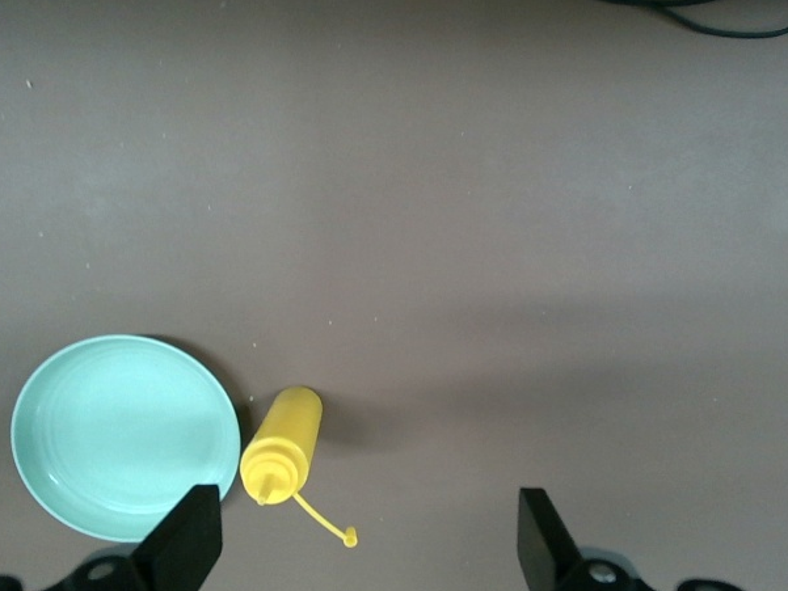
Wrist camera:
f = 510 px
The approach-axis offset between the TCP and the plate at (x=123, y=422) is 307 mm.
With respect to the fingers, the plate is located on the left.
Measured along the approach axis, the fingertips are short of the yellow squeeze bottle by 176 mm.
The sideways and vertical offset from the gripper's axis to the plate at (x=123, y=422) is 255 mm to the left and 78 mm down.
